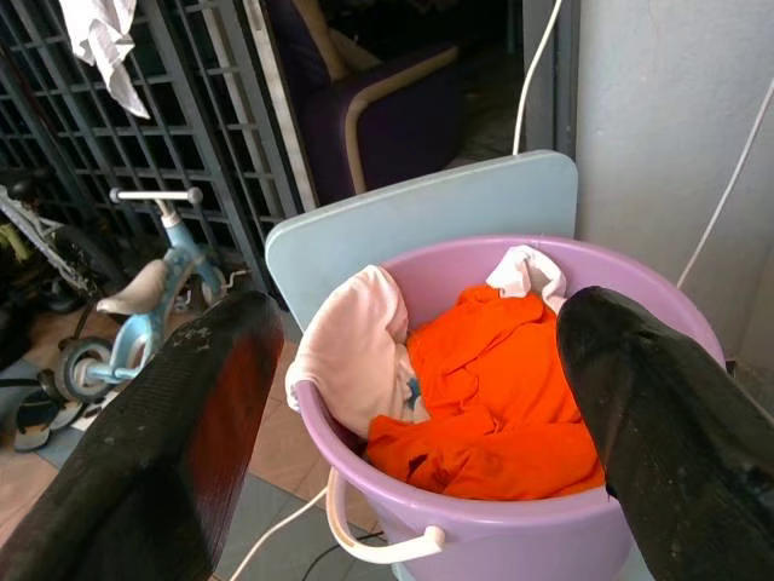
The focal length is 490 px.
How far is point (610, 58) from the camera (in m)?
0.823
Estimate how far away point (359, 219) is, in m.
0.554
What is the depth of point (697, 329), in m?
0.373
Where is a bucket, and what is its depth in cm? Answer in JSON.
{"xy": [573, 538], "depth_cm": 28.5}
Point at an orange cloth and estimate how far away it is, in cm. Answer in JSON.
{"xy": [503, 436], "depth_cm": 39.4}
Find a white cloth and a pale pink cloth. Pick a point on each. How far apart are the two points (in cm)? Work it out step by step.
White cloth: at (525, 269), depth ≈ 52.3 cm
Pale pink cloth: at (353, 354), depth ≈ 48.5 cm
Offset in the image plane ≈ 20.0 cm
Depth offset = 52.3 - 48.5 = 3.8 cm
Total distance = √(offset in the image plane² + depth offset²) = √(20.0² + 3.8²) = 20.4 cm
